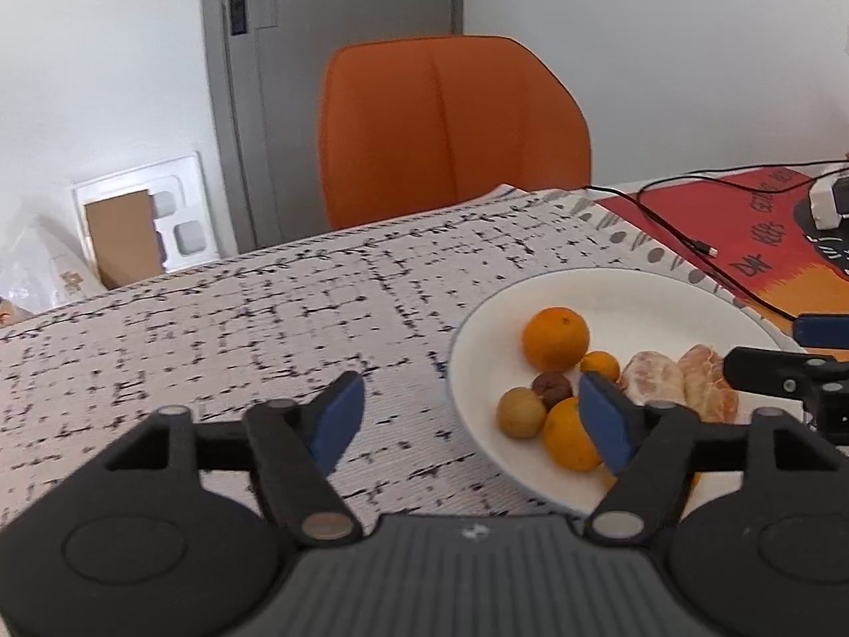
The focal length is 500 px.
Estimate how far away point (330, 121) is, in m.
0.62
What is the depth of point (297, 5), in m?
1.32
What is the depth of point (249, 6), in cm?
124.7
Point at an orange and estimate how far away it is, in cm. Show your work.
Location: (554, 340)
Opposite edges: (531, 364), (580, 315)
Apparent size = √((580 - 531)² + (364 - 315)²) = 69 px
True size ≈ 4.0 cm
Depth = focal length · true size / apparent size = 500 · 4.0 / 69 = 29.0 cm
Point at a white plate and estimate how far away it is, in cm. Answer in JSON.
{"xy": [632, 310], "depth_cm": 33.1}
